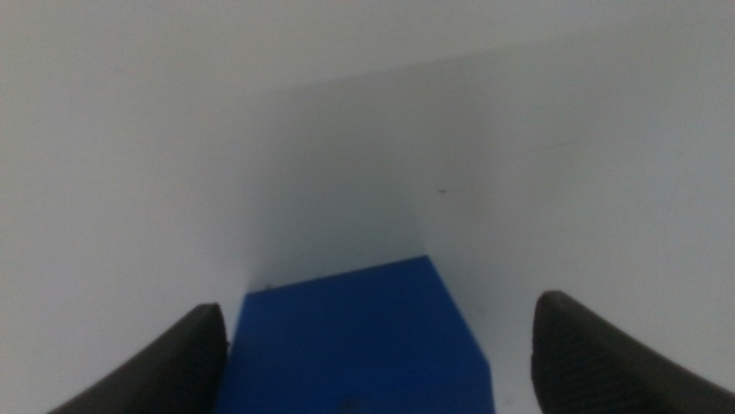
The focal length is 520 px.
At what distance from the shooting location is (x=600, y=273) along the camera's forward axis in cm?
16.1

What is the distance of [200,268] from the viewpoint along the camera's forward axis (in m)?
0.145

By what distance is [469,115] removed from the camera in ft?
0.473

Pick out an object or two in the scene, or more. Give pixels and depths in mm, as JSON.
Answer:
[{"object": "blue cube", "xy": [349, 338], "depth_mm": 120}]

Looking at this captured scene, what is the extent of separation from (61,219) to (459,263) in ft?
0.362

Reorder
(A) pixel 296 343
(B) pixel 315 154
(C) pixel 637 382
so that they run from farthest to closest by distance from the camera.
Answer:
(B) pixel 315 154, (A) pixel 296 343, (C) pixel 637 382

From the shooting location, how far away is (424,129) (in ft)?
0.472

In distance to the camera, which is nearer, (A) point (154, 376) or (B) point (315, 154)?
(A) point (154, 376)

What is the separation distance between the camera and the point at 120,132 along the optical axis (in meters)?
0.135

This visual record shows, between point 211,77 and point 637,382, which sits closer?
point 637,382

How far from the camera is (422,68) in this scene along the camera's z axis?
14.0 cm

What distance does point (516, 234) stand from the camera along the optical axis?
0.506 ft

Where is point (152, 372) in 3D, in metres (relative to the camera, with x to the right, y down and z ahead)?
(-0.036, 0.028, 0.088)

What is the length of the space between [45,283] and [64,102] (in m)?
0.049

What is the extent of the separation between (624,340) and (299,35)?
102 millimetres

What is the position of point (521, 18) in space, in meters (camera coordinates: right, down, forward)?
(0.041, -0.050, 0.140)

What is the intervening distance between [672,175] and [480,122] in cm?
6.2

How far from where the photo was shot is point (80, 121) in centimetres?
13.3
